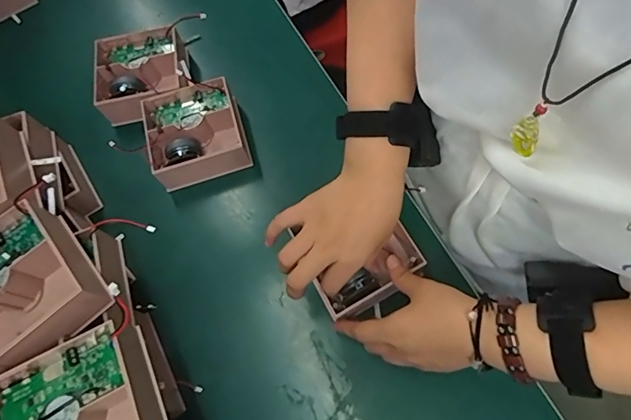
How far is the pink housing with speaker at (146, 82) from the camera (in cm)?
57.9
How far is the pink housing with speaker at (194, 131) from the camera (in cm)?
53.8
